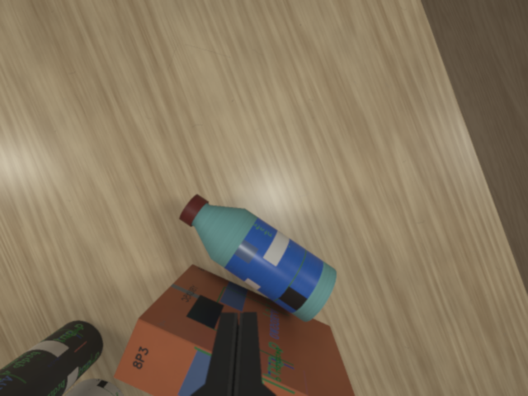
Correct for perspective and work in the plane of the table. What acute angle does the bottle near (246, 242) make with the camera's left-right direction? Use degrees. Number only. 34
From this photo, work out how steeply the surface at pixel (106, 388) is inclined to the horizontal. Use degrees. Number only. 90
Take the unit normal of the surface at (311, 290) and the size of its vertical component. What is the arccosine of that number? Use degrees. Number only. 12
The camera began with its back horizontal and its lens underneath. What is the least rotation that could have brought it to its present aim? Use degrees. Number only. 4
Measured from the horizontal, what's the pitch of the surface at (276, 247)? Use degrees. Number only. 42
